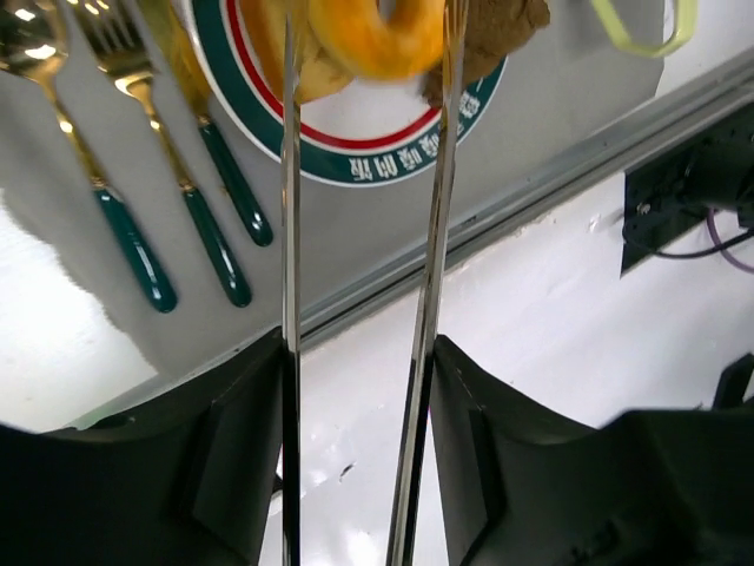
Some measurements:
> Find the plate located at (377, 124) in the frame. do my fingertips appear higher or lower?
In the frame, the fingertips appear lower than the plate located at (377, 124).
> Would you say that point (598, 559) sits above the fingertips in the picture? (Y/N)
N.
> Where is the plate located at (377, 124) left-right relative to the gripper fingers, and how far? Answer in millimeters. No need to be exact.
Something like 5 millimetres to the right.
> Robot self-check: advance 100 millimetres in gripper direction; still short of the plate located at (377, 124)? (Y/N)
Y
